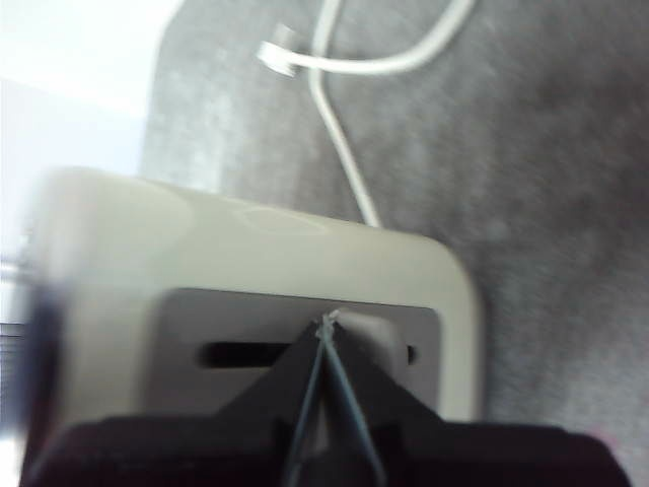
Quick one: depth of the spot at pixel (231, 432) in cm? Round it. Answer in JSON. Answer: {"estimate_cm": 6}
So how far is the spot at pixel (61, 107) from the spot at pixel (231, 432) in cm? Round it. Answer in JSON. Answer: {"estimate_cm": 112}
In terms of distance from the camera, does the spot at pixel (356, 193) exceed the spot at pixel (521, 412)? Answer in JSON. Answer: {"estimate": true}
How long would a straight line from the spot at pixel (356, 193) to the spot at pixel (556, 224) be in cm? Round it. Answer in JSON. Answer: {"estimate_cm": 15}
